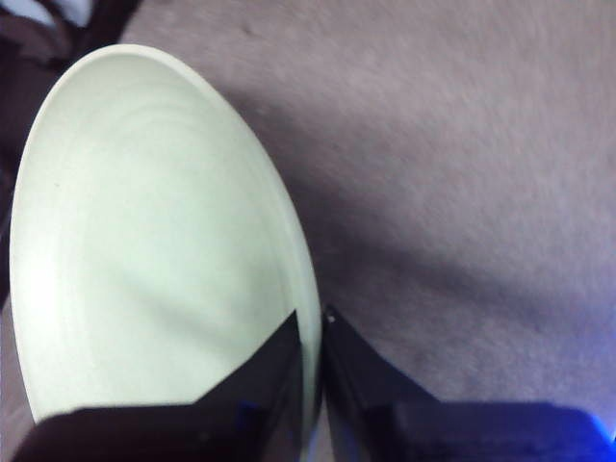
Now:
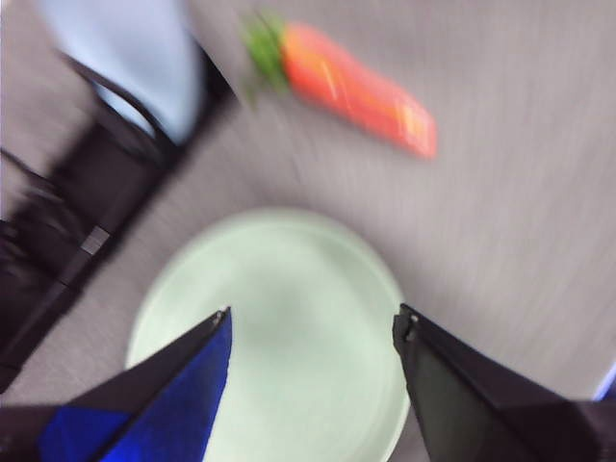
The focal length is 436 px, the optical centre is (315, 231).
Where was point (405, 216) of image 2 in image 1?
[399, 50]
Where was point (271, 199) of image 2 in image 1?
[223, 78]
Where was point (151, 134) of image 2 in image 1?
[54, 31]
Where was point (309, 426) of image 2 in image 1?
hidden
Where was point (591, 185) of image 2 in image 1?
out of view
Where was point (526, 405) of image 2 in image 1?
on the gripper
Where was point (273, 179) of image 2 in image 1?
[220, 51]
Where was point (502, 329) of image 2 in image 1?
[559, 168]
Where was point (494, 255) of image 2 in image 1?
[532, 70]
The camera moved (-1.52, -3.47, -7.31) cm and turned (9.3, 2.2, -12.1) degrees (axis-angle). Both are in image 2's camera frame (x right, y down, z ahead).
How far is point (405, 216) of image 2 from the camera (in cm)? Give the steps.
Same point in image 1: (399, 50)
Lens distortion: small
With the camera's turn undone = (399, 50) rotated by (-9.3, -2.2, 12.1) degrees = (405, 147)
Shift in y = 147 - 216 = -69 px
Pixels from centre = 147 - 231 = -84 px
Depth = (focal length × move down - pixels from centre × move ahead) / shift = (436 × (-3.47) - (-84) × (-7.31)) / (-69) = (-1512.92 - 614.04) / (-69) = -2126.96 / (-69) = 30.8 cm
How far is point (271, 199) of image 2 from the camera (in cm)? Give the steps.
Same point in image 1: (223, 78)
Lens distortion: small
With the camera's turn undone = (223, 78) rotated by (-9.3, -2.2, 12.1) degrees = (236, 136)
Shift in y = 136 - 199 = -63 px
Pixels from centre = 136 - 231 = -95 px
Depth = (focal length × move down - pixels from centre × move ahead) / shift = (436 × (-3.47) - (-95) × (-7.31)) / (-63) = (-1512.92 - 694.45) / (-63) = -2207.37 / (-63) = 35.0 cm
